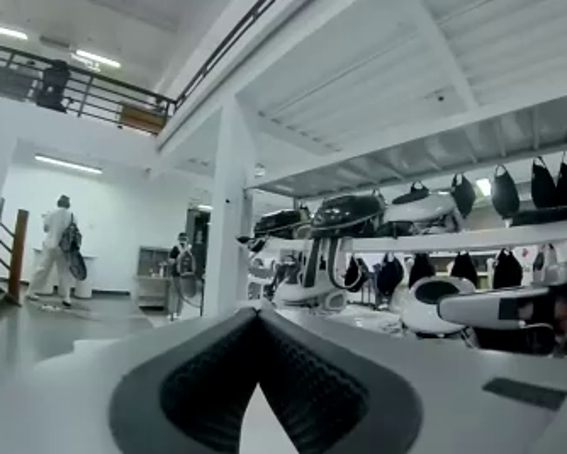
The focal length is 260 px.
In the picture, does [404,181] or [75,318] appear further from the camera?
[75,318]

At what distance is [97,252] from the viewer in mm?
4236

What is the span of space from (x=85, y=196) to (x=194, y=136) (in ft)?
9.94

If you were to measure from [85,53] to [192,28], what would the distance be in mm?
3386

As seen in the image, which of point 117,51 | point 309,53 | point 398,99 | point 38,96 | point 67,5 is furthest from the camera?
point 117,51

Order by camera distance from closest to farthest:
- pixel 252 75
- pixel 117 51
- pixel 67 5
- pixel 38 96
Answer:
1. pixel 252 75
2. pixel 38 96
3. pixel 67 5
4. pixel 117 51

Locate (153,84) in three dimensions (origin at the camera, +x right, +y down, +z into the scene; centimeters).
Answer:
(-377.3, -411.1, 620.1)

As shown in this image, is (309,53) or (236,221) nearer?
(309,53)

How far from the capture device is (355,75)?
1991 millimetres

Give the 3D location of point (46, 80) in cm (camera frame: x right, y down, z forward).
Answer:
(-389.7, -229.6, 278.4)

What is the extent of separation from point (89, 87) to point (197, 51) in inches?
85.94

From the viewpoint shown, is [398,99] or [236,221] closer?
[236,221]

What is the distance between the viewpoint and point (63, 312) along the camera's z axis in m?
2.86

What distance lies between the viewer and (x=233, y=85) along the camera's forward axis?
197.7cm

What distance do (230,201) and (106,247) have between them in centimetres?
396.7

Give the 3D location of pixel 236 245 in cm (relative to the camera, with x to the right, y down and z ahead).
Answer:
(-33.5, 14.0, 185.2)

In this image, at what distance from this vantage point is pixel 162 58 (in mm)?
5397

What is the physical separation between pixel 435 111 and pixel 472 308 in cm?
295.0

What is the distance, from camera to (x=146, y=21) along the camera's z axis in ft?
13.50

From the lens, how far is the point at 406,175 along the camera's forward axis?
1537mm

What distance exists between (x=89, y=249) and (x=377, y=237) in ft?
16.62

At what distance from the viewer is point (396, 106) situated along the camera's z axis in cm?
242.1

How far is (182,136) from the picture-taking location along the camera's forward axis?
2.96 meters
